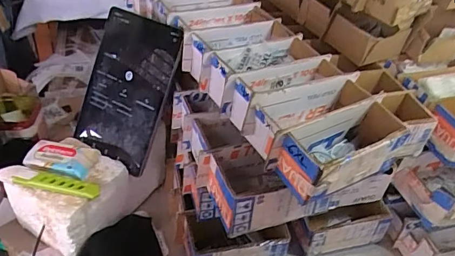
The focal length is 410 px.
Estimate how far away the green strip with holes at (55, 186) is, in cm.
62.7
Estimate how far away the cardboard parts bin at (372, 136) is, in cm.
51.9
